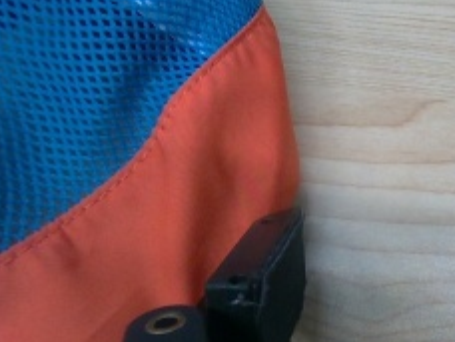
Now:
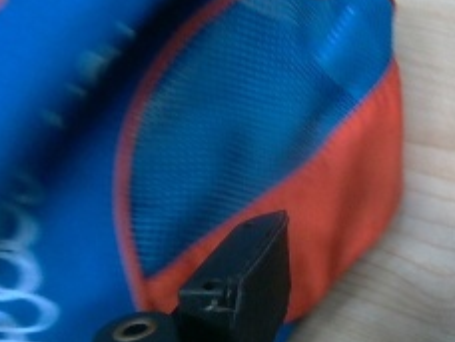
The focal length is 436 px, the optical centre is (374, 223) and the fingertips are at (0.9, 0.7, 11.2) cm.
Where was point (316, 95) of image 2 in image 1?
[131, 51]
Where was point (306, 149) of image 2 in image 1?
[130, 131]
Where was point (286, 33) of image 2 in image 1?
out of view
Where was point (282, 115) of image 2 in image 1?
[79, 82]
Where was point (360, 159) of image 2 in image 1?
[219, 136]
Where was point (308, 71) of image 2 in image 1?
[111, 11]
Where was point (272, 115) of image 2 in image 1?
[64, 84]
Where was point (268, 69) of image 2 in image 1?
[42, 12]
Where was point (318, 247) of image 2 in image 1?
[166, 271]
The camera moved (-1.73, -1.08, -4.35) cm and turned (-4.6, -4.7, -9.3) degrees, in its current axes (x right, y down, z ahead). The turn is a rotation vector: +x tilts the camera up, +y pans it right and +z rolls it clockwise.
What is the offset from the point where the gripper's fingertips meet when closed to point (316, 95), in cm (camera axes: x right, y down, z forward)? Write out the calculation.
In image 1: (131, 51)
Lens distortion: small
Without the rotation = (131, 51) rotated by (4.6, 4.7, 9.3) degrees = (201, -18)
Disparity in x = 201 - 316 = -115 px
Pixels from centre = 201 - 374 = -173 px
Depth = (focal length × move right - pixels from centre × move ahead) / disparity = (436 × (-1.73) - (-173) × (-4.35)) / (-115) = (-754.28 - 752.55) / (-115) = -1506.83 / (-115) = 13.1 cm
Right of the camera = (x - centre x) × depth / focal length = (316 - 374) × 13.1 / 436 = -1.7 cm
Down from the camera = (y - centre y) × depth / focal length = (95 - 223) × 13.1 / 436 = -3.8 cm
Offset = (right, down, depth) - fingertips = (-1.7, -3.8, 13.1) - (0.9, 0.7, 11.2) = (-2.6, -4.5, 1.9) cm
Between the fingers? no
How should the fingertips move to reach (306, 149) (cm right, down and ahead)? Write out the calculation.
In image 1: (130, 131)
Lens distortion: small
Without the rotation = (130, 131) rotated by (4.6, 4.7, 9.3) degrees = (190, 63)
Disparity in x = 190 - 306 = -116 px
Pixels from centre = 190 - 374 = -184 px
Depth = (focal length × move right - pixels from centre × move ahead) / disparity = (436 × (-1.73) - (-184) × (-4.35)) / (-116) = (-754.28 - 800.4) / (-116) = -1554.68 / (-116) = 13.4 cm
Right of the camera = (x - centre x) × depth / focal length = (306 - 374) × 13.4 / 436 = -2.1 cm
Down from the camera = (y - centre y) × depth / focal length = (149 - 223) × 13.4 / 436 = -2.3 cm
Offset = (right, down, depth) - fingertips = (-2.1, -2.3, 13.4) - (0.9, 0.7, 11.2) = (-3.0, -3.0, 2.2) cm
Between the fingers? no
